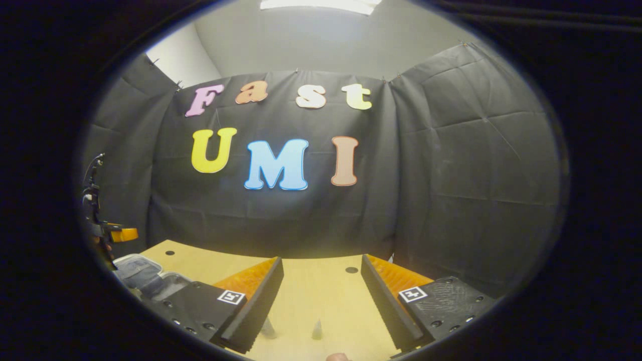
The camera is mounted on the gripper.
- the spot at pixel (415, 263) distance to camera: 71 centimetres
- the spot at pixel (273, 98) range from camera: 91 centimetres
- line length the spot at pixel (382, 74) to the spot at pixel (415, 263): 178 centimetres
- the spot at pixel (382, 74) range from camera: 110 centimetres
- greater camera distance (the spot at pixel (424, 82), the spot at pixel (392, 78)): The spot at pixel (392, 78)
